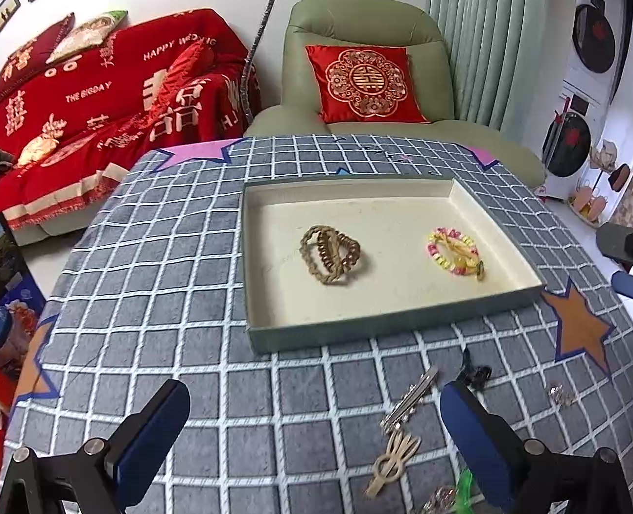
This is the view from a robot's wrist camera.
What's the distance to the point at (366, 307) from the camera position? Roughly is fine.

0.25 m

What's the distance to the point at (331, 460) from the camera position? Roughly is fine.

0.16 m

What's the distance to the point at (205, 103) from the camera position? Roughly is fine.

0.79 m

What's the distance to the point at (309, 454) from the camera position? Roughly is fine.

0.16 m

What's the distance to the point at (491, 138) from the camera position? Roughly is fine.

0.88 m

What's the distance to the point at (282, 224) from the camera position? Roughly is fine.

0.33 m

